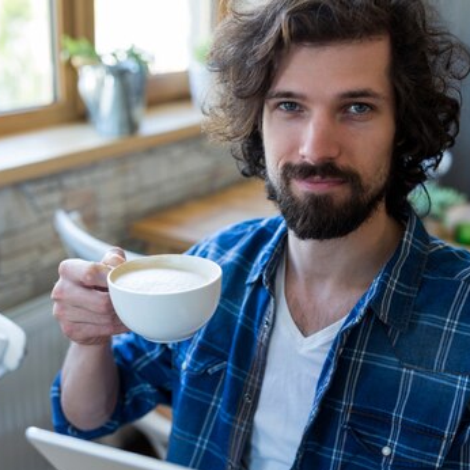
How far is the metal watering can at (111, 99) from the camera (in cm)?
211.7
